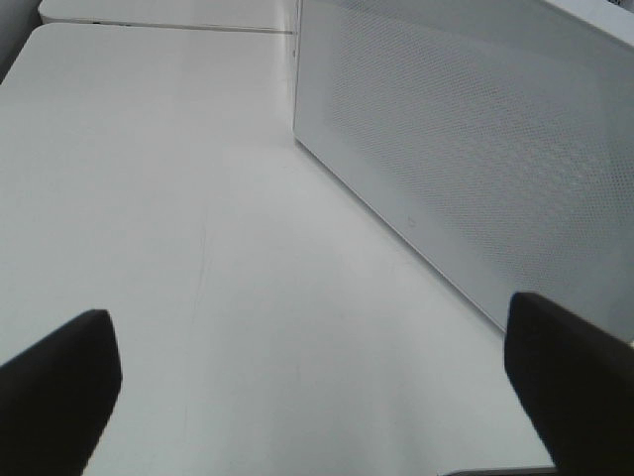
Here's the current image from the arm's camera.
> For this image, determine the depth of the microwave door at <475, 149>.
~13.2 inches
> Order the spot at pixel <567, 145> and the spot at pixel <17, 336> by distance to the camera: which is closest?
The spot at pixel <567, 145>
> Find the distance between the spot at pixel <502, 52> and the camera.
~11.2 inches
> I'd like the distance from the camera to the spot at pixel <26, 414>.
~3.3 inches
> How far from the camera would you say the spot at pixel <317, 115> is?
~18.8 inches
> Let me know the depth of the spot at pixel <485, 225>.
~14.1 inches
